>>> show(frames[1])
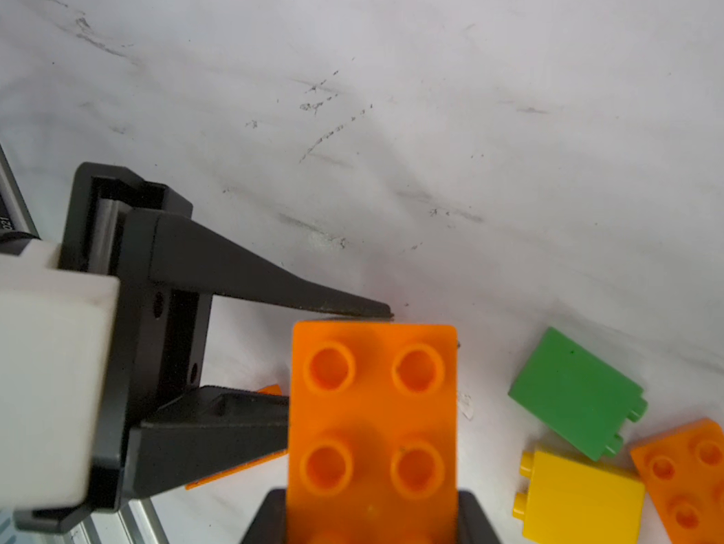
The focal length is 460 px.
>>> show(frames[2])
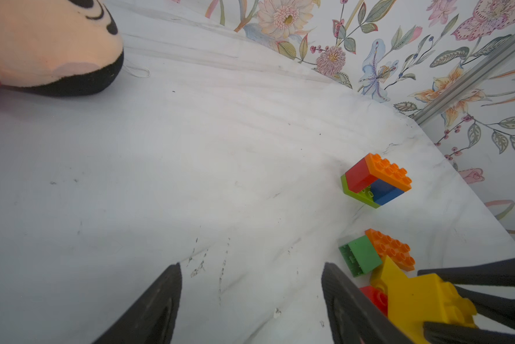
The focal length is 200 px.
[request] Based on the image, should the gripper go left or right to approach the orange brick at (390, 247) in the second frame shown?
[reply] right
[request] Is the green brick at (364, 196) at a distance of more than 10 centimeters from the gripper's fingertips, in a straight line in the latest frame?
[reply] yes
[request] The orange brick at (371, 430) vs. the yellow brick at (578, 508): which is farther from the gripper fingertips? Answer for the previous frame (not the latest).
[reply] the yellow brick
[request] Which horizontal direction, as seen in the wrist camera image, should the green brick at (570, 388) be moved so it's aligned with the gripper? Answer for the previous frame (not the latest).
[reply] left
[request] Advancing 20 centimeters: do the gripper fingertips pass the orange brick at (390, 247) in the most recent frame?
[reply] yes
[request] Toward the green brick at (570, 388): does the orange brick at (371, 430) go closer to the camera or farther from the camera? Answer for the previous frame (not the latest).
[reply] farther
